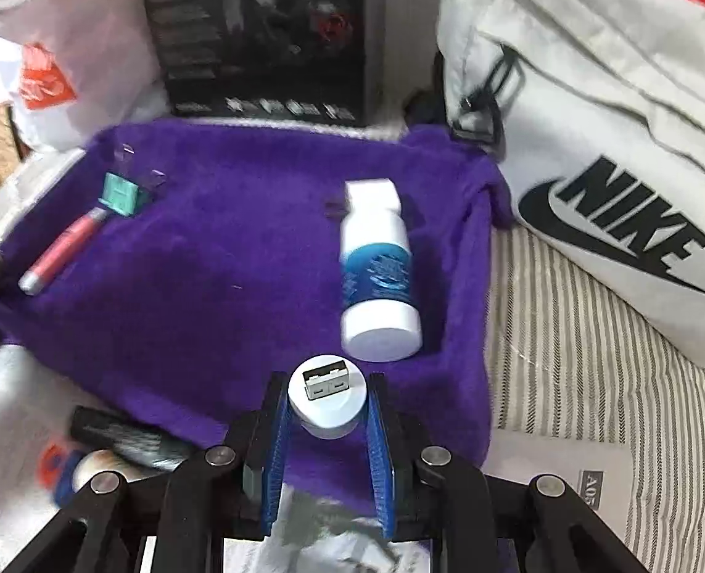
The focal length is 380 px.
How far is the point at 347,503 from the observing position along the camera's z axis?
13.0 centimetres

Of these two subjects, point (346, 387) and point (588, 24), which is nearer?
point (346, 387)

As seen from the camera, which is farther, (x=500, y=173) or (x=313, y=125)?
(x=313, y=125)

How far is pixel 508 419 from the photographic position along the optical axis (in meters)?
0.173

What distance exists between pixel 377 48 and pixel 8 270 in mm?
365

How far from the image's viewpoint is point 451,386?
156 millimetres

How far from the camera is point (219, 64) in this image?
0.290m

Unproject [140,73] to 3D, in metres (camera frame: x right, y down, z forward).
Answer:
(-0.213, -0.220, 0.296)

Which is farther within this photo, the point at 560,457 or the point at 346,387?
the point at 560,457

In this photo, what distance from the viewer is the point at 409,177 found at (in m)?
0.245

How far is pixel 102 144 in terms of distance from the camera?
0.272 metres

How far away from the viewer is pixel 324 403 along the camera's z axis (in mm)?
105

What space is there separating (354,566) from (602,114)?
0.255 meters

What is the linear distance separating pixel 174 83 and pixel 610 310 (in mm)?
429

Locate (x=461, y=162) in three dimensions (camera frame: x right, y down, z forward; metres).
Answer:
(0.072, -0.080, 0.231)

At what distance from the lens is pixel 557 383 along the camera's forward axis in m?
0.185

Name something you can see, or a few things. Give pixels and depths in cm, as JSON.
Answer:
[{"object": "USB plug", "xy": [327, 379], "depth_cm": 10.7}]

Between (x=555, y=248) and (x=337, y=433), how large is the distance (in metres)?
0.212
